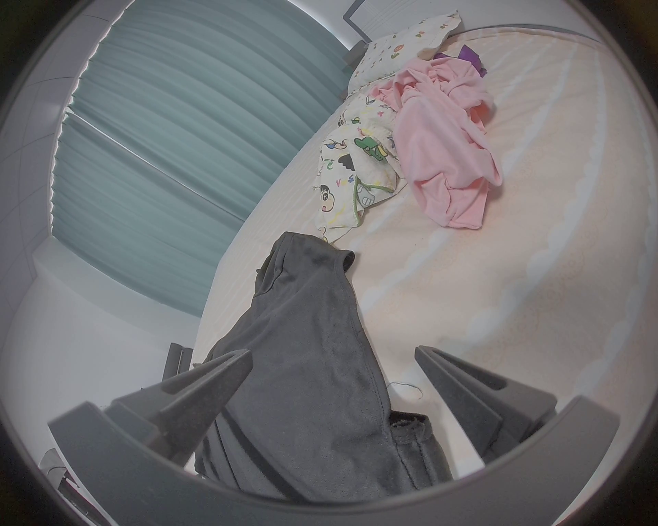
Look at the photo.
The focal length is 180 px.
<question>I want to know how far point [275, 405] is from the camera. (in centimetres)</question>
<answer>About 17.9cm from the camera.</answer>
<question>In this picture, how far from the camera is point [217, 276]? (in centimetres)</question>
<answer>108.6cm.</answer>
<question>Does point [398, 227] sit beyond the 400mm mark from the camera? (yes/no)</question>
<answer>No</answer>
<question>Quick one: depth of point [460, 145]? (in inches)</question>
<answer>Somewhere near 3.8in.</answer>
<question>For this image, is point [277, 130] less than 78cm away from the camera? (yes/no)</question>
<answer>No</answer>
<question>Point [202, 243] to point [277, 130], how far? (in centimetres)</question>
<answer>About 127.3cm, straight-line.</answer>
